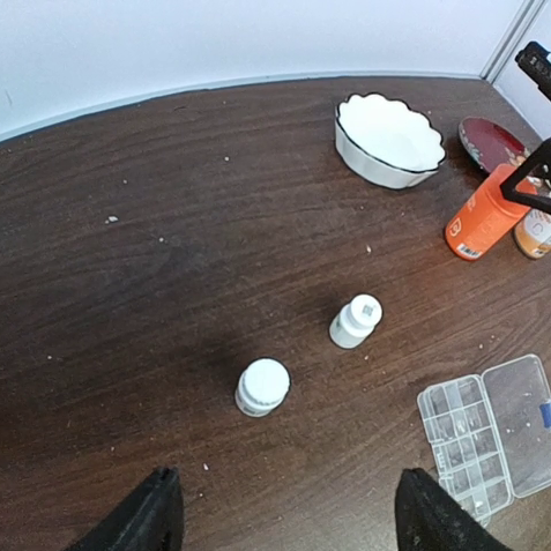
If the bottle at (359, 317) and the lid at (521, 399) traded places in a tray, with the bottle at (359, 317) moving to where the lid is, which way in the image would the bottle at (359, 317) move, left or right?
right
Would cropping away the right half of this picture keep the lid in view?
no
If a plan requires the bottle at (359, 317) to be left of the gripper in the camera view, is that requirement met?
no
